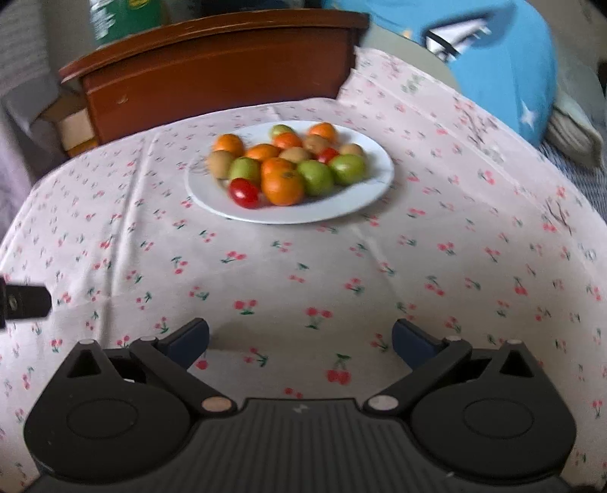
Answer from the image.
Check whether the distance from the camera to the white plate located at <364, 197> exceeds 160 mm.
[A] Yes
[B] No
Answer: A
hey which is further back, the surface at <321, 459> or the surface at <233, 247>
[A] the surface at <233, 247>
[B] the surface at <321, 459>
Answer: A
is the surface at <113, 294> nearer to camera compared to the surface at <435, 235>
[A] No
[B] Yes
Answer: B
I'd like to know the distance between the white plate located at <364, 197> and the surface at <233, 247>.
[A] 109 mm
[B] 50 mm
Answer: A
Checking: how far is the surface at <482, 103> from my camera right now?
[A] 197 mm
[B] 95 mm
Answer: A
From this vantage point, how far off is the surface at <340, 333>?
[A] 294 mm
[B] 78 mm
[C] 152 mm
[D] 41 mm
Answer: C
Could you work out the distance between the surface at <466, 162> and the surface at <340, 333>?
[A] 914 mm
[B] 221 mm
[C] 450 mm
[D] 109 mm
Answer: B
